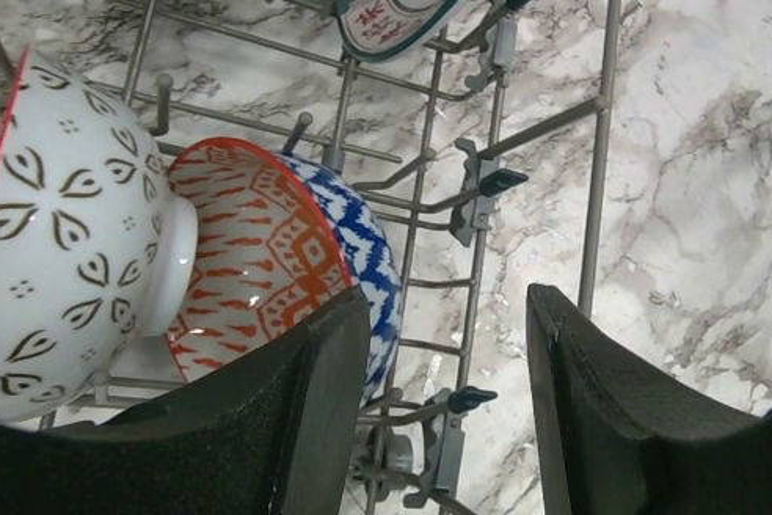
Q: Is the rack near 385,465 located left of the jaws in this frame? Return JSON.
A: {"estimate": true}
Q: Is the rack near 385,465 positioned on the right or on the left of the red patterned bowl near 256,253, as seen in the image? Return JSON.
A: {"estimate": "right"}
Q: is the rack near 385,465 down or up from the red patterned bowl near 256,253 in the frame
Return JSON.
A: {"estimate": "down"}
